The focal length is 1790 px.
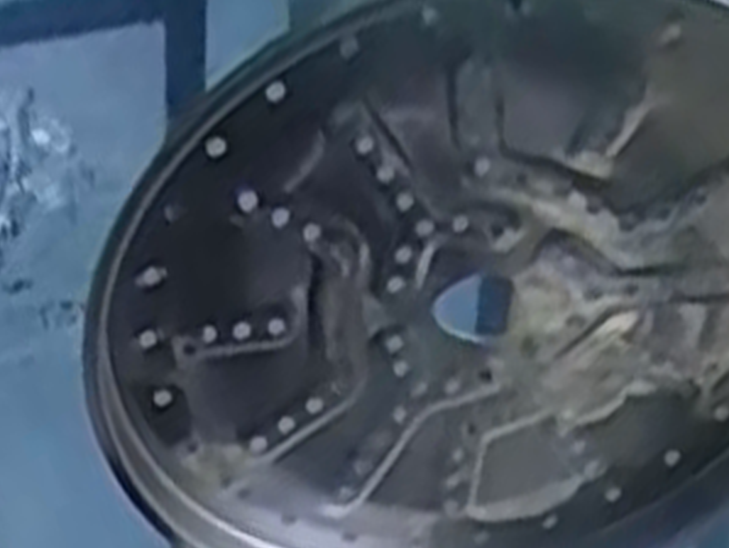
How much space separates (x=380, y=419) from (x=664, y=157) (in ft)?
0.387

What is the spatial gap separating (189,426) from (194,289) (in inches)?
1.90

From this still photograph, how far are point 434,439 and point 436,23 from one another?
146 millimetres

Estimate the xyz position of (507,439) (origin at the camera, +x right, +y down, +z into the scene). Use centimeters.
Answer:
(4.6, 5.3, 57.8)

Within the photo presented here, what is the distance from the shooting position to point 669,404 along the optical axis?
58.7 cm

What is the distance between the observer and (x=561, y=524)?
60.3 centimetres

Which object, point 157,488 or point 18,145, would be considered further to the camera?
point 157,488

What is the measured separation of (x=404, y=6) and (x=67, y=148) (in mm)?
104

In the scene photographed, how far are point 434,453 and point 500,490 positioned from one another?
31mm

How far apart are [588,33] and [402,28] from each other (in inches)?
2.08

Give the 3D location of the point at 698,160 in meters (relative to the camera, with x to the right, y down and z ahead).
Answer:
(0.098, -0.033, 0.538)

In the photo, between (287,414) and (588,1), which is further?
(287,414)

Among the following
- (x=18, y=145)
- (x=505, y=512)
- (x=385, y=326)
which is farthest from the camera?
(x=505, y=512)

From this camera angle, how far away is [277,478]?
0.571m

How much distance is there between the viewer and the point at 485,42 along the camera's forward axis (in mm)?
489

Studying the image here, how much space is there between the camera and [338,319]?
535mm

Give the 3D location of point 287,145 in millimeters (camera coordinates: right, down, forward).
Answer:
(-21, -35, 496)

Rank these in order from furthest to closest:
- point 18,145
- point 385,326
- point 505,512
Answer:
point 505,512
point 385,326
point 18,145

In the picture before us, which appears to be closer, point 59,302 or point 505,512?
point 59,302

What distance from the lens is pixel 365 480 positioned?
0.577 m

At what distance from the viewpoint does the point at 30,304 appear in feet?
1.697

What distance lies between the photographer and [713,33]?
51.3 cm

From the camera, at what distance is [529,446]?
58.2 centimetres
